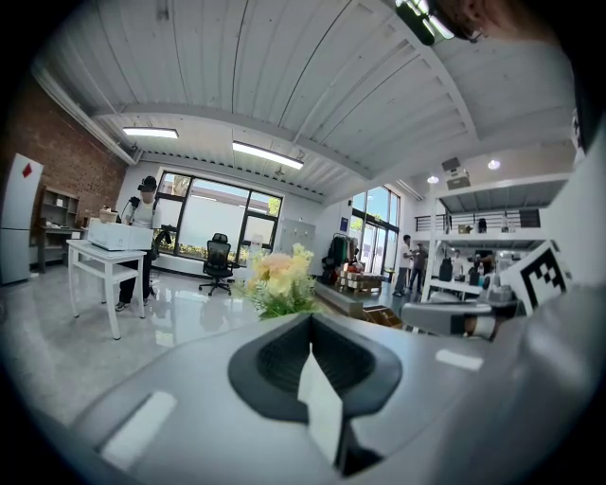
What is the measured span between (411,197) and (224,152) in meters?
7.277

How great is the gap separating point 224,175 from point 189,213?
4.465 feet

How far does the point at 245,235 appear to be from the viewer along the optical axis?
3704mm

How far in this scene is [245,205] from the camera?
3.684 m

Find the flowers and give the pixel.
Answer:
(277, 279)

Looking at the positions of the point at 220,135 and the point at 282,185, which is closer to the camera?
the point at 220,135

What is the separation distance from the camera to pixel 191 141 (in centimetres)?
207.2

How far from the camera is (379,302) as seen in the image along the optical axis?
9.019 feet

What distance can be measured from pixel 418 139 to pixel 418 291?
444.6cm

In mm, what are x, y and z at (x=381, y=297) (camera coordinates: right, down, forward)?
(1794, 1332, 3085)

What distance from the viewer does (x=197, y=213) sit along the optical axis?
318.0 centimetres

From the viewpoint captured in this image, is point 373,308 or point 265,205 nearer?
point 373,308

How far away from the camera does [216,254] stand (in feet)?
8.929

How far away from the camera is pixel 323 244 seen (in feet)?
14.109

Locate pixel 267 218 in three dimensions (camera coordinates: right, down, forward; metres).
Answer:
(-1.102, -0.691, 3.921)

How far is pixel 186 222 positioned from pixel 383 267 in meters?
6.659

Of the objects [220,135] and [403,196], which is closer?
[220,135]

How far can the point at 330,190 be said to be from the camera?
389.3 cm
